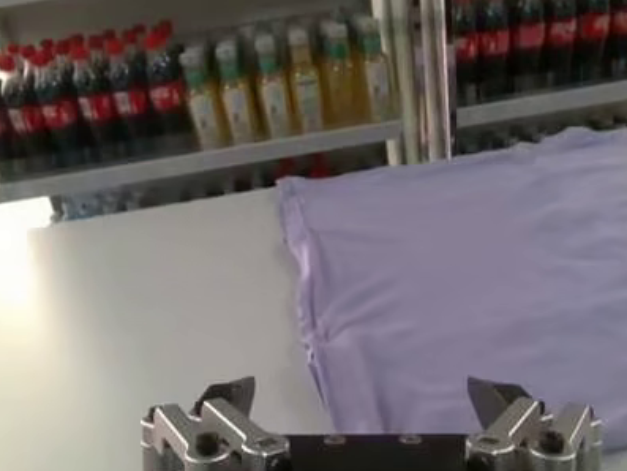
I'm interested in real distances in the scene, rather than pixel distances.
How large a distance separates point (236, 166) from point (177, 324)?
1.005 m

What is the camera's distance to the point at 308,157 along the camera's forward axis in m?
1.315

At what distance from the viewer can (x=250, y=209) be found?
0.547 m

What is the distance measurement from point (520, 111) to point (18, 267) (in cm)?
100.4

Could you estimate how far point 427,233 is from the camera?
1.436 feet

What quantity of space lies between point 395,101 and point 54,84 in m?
0.679

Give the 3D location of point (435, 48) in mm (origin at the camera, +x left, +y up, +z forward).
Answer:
(-221, 337, 950)

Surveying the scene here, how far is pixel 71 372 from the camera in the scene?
1.095 feet

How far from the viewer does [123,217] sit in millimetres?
582

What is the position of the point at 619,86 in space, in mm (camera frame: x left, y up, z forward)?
(-658, 319, 1105)

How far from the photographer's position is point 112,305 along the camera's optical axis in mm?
405

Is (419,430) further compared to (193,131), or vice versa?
(193,131)

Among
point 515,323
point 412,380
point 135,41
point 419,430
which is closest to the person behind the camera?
point 419,430

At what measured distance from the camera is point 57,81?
1.044 meters

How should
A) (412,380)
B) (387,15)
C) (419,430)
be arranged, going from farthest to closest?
(387,15)
(412,380)
(419,430)

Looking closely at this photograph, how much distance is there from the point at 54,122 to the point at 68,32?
0.376 metres

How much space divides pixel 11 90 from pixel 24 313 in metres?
0.804

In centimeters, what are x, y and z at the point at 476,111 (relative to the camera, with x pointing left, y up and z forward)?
(-34.5, 26.1, 110.3)

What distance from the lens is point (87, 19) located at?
4.289 feet

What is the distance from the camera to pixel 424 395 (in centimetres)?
26.9

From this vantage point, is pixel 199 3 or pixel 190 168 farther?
pixel 199 3

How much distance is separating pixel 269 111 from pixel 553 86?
61.7 cm
